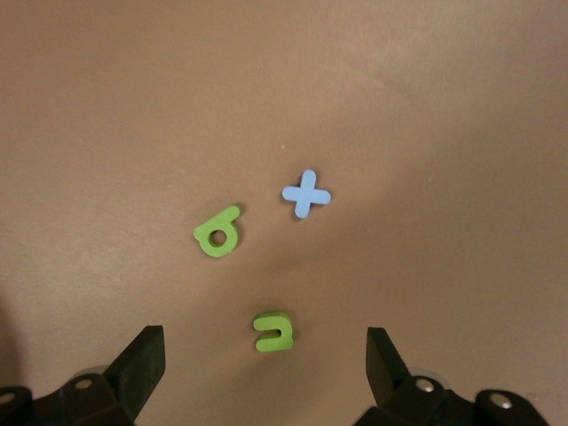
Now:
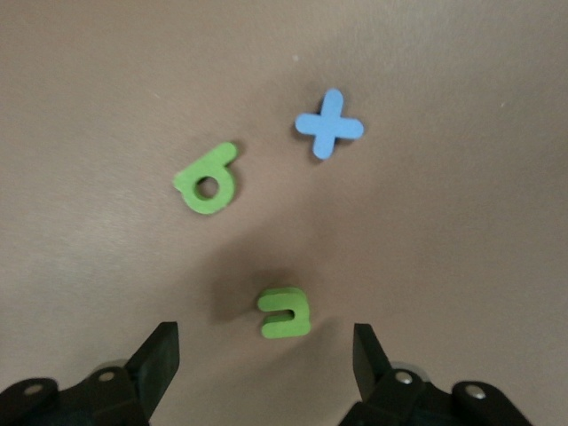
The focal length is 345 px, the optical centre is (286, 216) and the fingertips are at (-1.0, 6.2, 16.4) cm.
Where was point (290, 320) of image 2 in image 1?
[278, 337]
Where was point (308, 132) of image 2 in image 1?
[291, 199]
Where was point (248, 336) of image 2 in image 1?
[245, 350]
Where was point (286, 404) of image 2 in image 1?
[274, 406]
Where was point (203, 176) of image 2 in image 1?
[215, 229]
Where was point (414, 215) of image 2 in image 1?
[369, 258]
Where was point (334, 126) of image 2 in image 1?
[309, 195]
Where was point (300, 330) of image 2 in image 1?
[285, 345]
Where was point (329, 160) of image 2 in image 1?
[306, 218]
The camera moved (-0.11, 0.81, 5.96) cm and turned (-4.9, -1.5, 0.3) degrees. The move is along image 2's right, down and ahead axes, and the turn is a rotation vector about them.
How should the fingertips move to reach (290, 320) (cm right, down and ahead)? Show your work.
In image 1: (278, 337)
Lens distortion: small
Without the rotation = (278, 337) rotated by (4.9, 1.5, -0.3) degrees = (288, 305)
Disparity in y = 305 - 320 = -15 px
Pixels from centre = 305 - 216 = 89 px
Depth = (focal length * move down - pixels from centre * move ahead) / disparity = (345 * 0.81 - 89 * 5.96) / (-15) = (279.45 - 530.44) / (-15) = -250.99 / (-15) = 16.7 cm
Right of the camera = (x - centre x) * depth / focal length = (290 - 286) * 16.7 / 345 = 0.2 cm
Down from the camera = (y - centre y) * depth / focal length = (320 - 216) * 16.7 / 345 = 5.0 cm
From the fingertips = (right, down, depth) - fingertips = (0.2, 5.0, 16.7) - (-1.0, 6.2, 16.4) = (1.2, -1.2, 0.3) cm
Between the fingers? maybe
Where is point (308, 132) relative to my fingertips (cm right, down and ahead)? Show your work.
In image 1: (291, 199)
Lens distortion: small
Without the rotation = (291, 199) rotated by (4.9, 1.5, -0.3) degrees = (300, 169)
Disparity in y = 169 - 132 = 37 px
Pixels from centre = 169 - 216 = -47 px
Depth = (focal length * move down - pixels from centre * move ahead) / disparity = (345 * 0.81 - (-47) * 5.96) / 37 = (279.45 - (-280.12)) / 37 = 559.57 / 37 = 15.1 cm
Right of the camera = (x - centre x) * depth / focal length = (308 - 286) * 15.1 / 345 = 1.0 cm
Down from the camera = (y - centre y) * depth / focal length = (132 - 216) * 15.1 / 345 = -3.7 cm
From the fingertips = (right, down, depth) - fingertips = (1.0, -3.7, 15.1) - (-1.0, 6.2, 16.4) = (2.0, -9.9, -1.3) cm
Between the fingers? no
